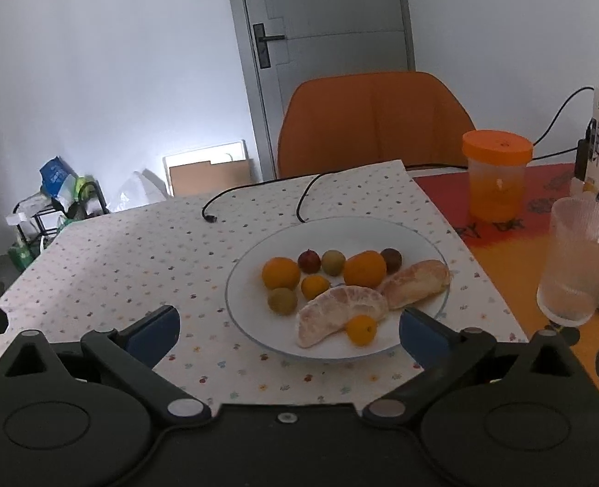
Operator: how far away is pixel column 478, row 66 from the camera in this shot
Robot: 1.012 metres
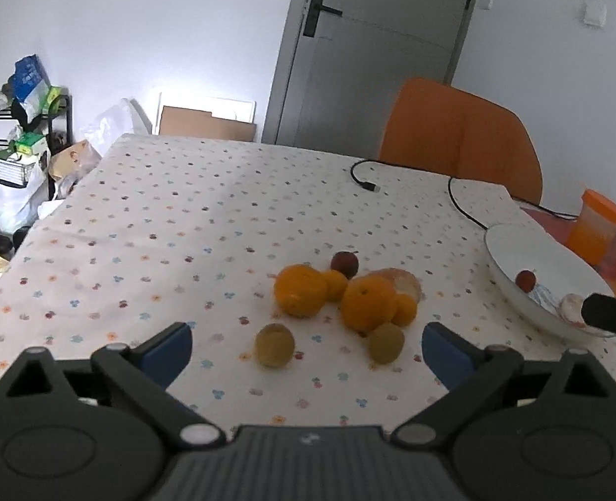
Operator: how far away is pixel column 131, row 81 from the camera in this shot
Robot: 1.483 metres
